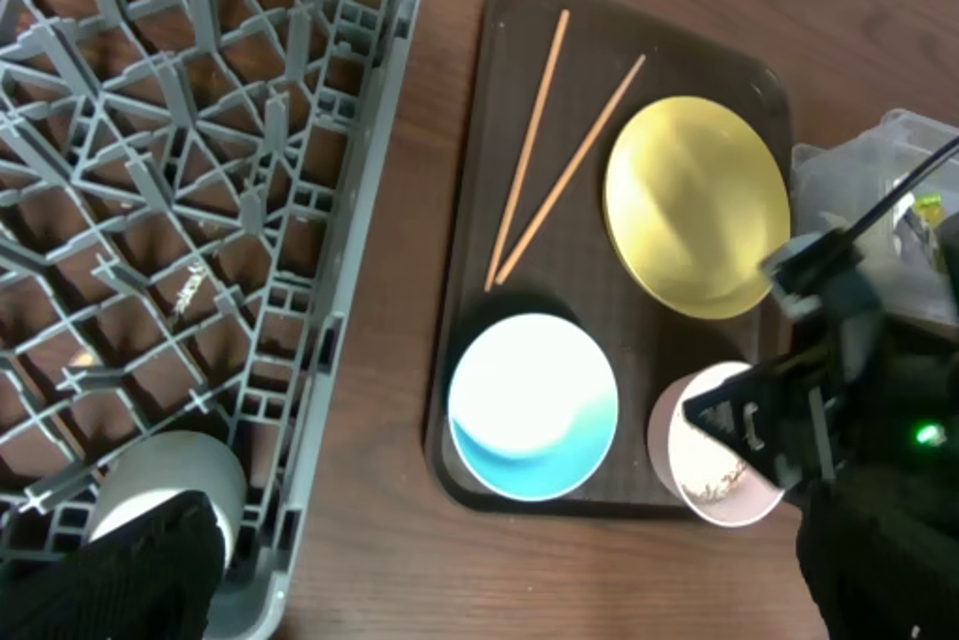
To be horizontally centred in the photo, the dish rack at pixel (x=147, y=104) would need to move right.
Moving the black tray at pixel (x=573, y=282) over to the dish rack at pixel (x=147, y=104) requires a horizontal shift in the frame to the left.
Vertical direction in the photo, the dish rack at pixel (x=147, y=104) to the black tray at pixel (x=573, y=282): down.
